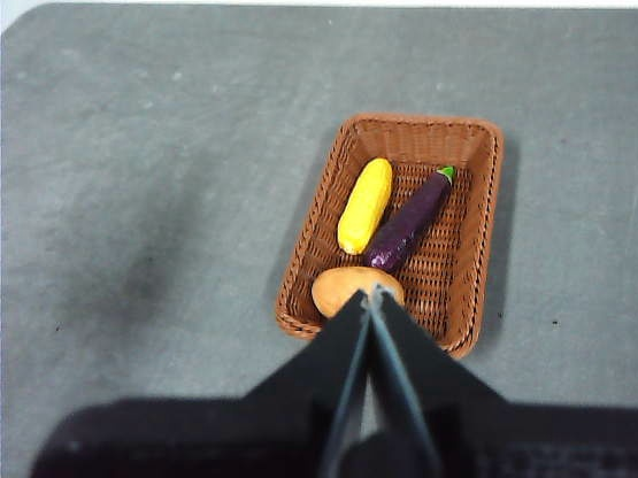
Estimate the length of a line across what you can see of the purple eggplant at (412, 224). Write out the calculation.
Physical span ~ 3.5 cm
Edges: (396, 213), (423, 232)
Span in the image = sqrt((423 - 396)**2 + (232 - 213)**2) = 33 px
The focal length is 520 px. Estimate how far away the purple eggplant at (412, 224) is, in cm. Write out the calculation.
Distance from the camera = focal length * physical span / span in the image = 520 * 3.5 / 33 = 55.2 cm
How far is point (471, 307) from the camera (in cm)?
46.4
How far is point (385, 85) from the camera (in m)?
0.74
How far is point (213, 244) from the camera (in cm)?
61.8
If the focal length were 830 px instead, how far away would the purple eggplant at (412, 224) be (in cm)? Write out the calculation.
Distance from the camera = focal length * physical span / span in the image = 830 * 3.5 / 33 = 88.0 cm
